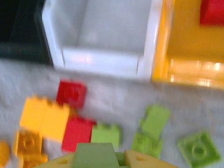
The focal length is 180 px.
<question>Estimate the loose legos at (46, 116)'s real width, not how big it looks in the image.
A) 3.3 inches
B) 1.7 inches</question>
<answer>B</answer>
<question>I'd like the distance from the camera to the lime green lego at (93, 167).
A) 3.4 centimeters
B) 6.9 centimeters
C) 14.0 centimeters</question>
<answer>B</answer>
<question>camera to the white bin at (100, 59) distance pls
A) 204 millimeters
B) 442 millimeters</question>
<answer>A</answer>
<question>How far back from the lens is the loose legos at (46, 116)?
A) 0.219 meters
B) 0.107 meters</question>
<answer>A</answer>
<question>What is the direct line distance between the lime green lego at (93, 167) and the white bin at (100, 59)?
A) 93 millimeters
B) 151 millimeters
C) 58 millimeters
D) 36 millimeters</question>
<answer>B</answer>
